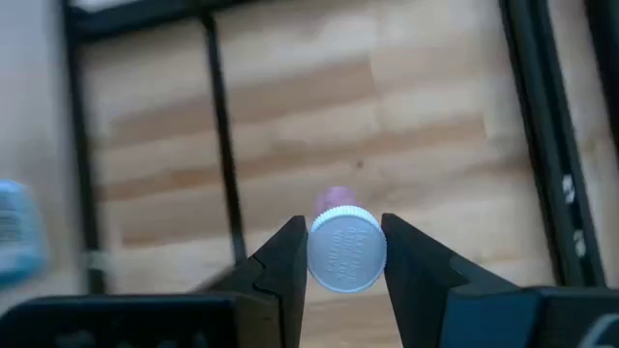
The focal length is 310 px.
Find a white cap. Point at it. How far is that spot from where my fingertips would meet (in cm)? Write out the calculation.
Where the fingertips would meet: at (346, 228), depth ≈ 10.9 cm
White cap: at (329, 253), depth ≈ 9.6 cm
Forward = object depth - fingertip depth = 9.6 - 10.9 = -1.3 cm
Right of the fingertips ≈ -0.6 cm
Down from the fingertips ≈ 0.6 cm
Straight-line distance = √(forward² + right² + down²) = √((-1.3)² + (-0.6)² + 0.6²) = 1.6 cm
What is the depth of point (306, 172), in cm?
25.4
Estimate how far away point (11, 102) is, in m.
0.294
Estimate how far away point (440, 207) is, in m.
0.239
